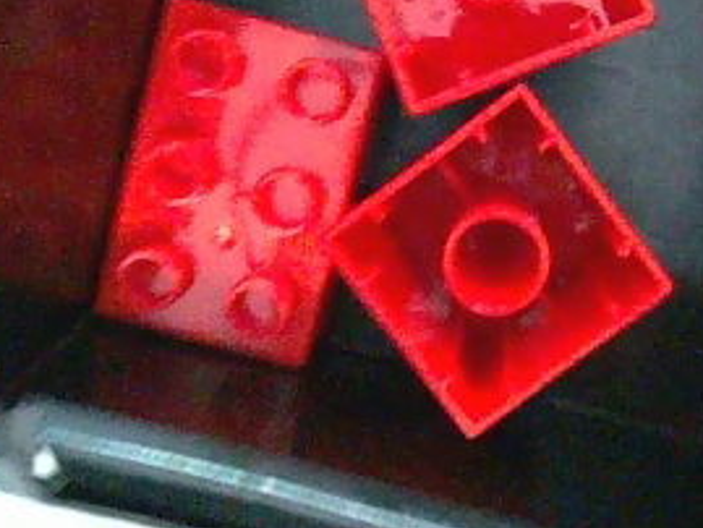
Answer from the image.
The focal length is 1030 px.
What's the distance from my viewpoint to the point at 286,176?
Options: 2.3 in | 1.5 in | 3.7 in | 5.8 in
5.8 in
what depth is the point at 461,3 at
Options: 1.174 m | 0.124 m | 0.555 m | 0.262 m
0.124 m
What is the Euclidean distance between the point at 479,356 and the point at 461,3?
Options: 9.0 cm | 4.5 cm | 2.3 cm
4.5 cm
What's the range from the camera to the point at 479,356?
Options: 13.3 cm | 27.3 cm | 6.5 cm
13.3 cm
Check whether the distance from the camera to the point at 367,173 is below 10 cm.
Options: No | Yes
No
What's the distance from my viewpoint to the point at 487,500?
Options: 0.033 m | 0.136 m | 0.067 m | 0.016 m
0.136 m
